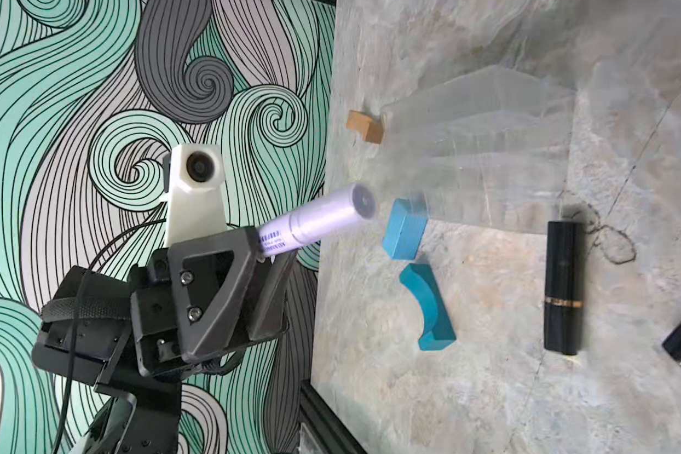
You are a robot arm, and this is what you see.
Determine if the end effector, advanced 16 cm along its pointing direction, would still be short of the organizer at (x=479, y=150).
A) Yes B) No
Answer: A)
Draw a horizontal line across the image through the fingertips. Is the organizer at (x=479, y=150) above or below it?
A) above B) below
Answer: A)
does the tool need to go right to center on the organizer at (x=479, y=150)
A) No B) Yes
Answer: B)
